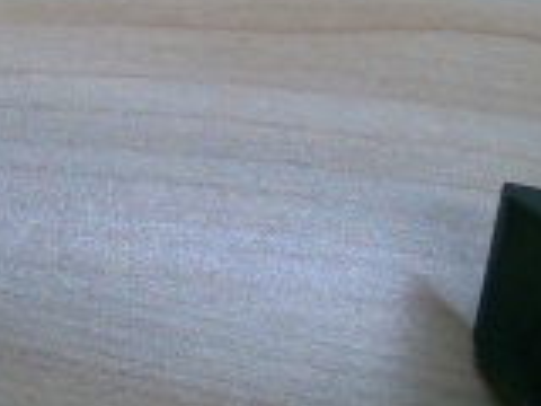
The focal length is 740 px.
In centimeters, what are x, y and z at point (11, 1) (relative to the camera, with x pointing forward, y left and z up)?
(12.1, 4.5, 3.5)

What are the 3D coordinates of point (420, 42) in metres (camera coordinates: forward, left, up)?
(0.133, -0.025, 0.028)

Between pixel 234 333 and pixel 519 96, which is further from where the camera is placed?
pixel 519 96

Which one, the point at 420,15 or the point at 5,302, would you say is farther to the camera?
the point at 420,15

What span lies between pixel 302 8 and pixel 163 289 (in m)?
0.06

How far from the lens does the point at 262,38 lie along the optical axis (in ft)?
0.42

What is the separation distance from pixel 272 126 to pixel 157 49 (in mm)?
24

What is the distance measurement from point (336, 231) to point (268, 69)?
30 millimetres

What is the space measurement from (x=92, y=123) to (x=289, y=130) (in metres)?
0.03

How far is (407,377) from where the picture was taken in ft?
0.35

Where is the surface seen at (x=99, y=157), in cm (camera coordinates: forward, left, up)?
(11.2, 2.6, 0.7)

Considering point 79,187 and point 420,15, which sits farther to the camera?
point 420,15

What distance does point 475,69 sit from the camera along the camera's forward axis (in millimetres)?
133

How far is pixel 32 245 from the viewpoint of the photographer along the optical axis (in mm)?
104

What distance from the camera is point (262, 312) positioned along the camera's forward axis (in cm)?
10.7

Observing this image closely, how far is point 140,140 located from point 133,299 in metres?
0.03

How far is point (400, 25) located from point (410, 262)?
4.4cm

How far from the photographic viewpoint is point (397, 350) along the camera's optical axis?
0.11 m

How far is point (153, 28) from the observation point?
0.406ft

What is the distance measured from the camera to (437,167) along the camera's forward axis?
0.12 m

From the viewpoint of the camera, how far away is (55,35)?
0.392ft
